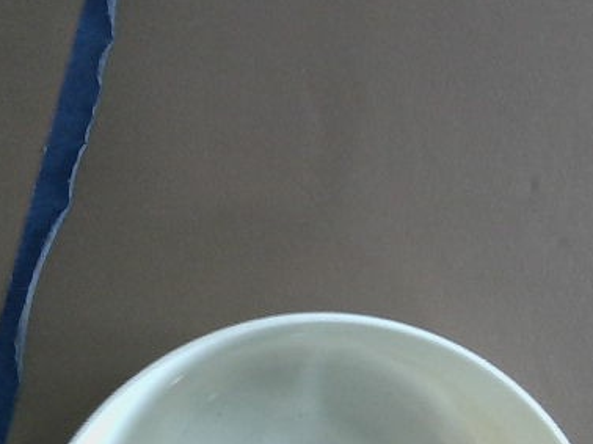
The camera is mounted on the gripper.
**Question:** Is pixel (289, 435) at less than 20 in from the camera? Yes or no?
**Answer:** Yes.

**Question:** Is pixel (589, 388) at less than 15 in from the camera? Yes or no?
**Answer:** Yes.

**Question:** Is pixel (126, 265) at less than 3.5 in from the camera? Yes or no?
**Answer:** No.

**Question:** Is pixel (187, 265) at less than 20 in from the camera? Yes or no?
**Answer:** Yes.

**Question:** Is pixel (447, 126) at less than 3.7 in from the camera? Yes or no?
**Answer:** No.

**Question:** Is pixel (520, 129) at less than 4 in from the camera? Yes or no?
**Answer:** No.

